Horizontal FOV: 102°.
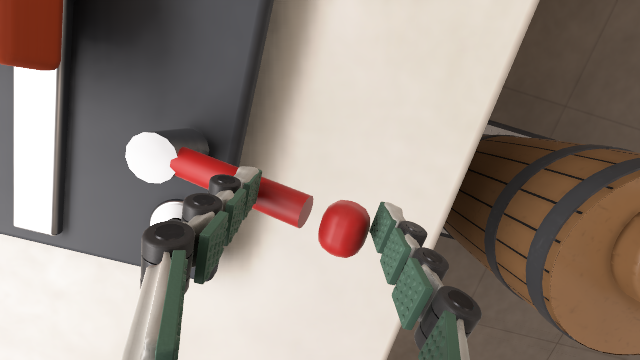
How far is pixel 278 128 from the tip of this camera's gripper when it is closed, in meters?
0.150

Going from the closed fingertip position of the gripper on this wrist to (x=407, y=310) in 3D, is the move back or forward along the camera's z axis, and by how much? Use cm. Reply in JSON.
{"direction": "back", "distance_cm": 4.6}

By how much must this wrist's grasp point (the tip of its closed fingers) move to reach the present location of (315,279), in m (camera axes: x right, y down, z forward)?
(-0.004, 0.101, 0.168)

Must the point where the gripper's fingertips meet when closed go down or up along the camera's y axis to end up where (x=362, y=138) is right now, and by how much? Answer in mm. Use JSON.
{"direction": "up", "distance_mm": 62}

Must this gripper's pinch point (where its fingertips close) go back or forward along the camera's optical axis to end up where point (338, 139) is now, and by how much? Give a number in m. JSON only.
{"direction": "forward", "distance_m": 0.127}

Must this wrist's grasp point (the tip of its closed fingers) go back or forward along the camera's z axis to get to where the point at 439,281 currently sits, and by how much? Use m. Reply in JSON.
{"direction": "back", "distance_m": 0.046}

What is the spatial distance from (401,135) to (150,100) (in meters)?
0.239

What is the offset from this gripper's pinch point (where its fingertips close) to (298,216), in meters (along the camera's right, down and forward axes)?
(-0.011, 0.003, 0.007)

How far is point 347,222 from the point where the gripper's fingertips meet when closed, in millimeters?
18

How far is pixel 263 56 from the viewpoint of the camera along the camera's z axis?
25.6 cm

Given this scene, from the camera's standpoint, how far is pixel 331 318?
330 mm

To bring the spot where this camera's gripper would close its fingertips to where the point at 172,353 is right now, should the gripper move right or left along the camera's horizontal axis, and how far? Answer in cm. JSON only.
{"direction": "left", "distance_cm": 2.9}

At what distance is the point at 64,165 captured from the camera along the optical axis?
242mm

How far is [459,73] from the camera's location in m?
0.261

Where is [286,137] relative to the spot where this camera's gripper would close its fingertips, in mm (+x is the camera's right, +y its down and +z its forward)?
(-33, -63, 127)

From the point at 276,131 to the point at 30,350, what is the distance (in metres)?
0.431

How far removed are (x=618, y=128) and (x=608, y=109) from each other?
0.101m

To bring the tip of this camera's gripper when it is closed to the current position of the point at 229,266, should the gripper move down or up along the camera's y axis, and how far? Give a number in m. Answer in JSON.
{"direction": "down", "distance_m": 0.084}

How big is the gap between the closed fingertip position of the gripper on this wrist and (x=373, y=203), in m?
0.158

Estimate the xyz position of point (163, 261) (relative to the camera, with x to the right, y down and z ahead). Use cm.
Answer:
(-4.4, 2.3, 7.4)
